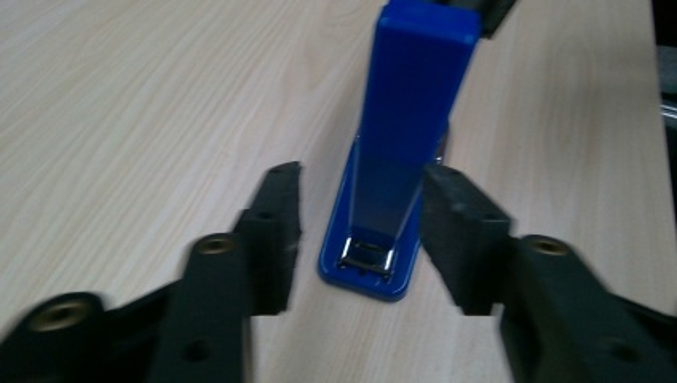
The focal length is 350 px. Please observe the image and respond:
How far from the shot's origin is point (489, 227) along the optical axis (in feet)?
0.24

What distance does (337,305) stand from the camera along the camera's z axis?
180 millimetres

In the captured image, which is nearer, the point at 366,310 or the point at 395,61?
the point at 395,61

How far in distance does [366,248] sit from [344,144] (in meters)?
0.08

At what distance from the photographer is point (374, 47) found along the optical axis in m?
0.09

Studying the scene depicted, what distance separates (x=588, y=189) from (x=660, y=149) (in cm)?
6.7

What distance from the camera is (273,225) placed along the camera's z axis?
0.246ft

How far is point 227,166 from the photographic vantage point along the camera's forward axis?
223 mm

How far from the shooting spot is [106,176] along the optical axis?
219 millimetres

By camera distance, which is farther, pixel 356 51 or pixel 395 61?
pixel 356 51

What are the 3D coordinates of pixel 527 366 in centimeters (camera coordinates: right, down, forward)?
(3.6, 3.3, 6.6)

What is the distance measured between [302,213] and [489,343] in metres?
0.12

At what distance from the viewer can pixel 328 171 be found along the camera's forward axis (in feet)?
0.72

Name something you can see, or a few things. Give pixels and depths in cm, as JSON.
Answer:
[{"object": "blue plastic stapler", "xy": [396, 150], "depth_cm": 9.7}, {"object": "counter", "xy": [144, 102], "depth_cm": 25.1}]

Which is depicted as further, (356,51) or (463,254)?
(356,51)

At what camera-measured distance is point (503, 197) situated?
8.32 inches

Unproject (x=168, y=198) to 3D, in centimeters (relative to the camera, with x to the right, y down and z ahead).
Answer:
(-10.4, 0.4, 21.1)

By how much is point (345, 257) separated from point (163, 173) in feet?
0.43
